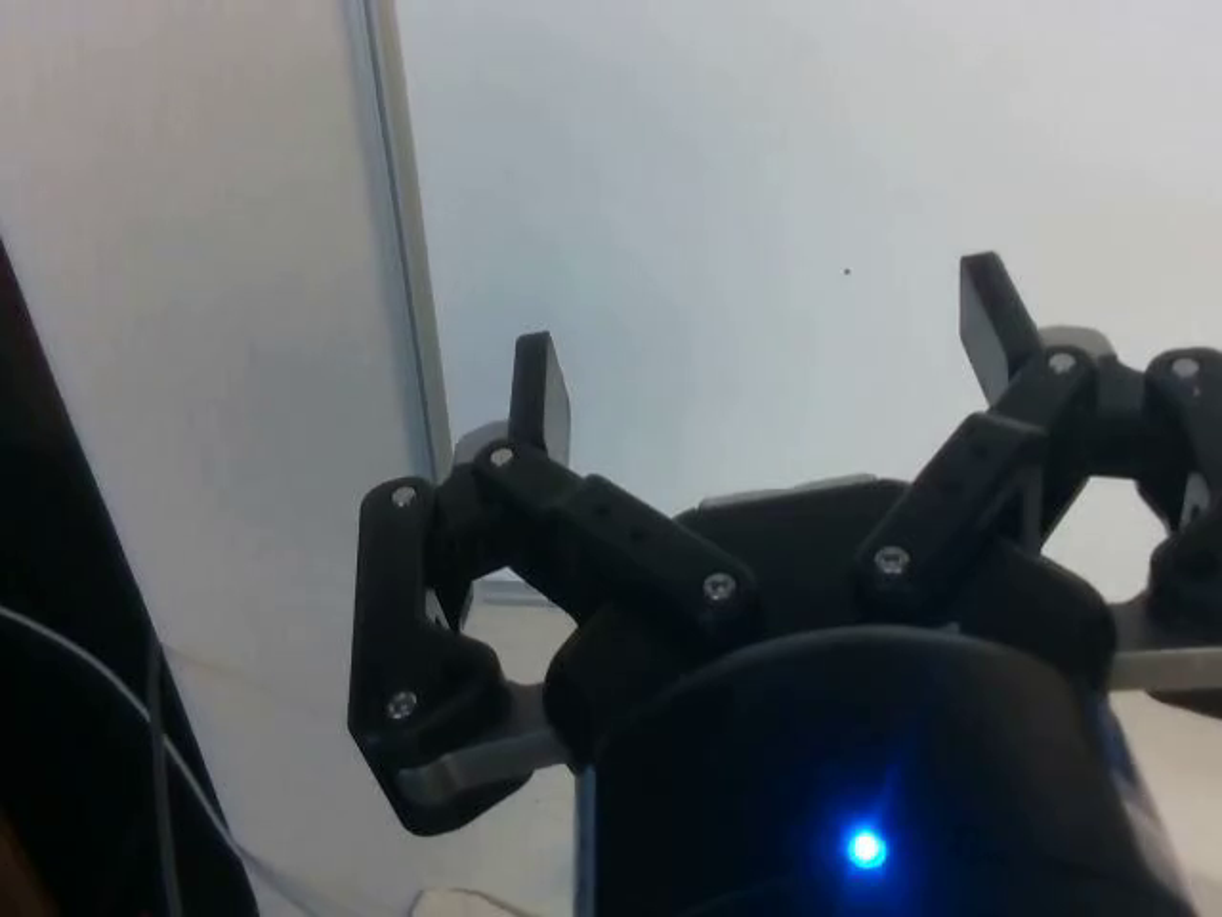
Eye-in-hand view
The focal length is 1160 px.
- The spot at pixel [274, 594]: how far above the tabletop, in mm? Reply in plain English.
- It's 0 millimetres up.
